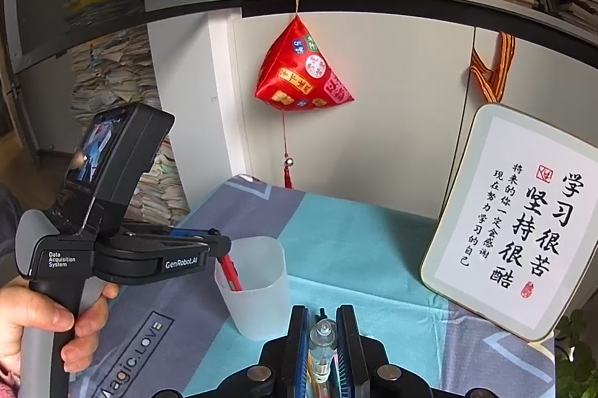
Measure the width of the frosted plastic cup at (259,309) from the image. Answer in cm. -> 6.3
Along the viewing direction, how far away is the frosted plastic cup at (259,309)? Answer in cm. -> 28.1
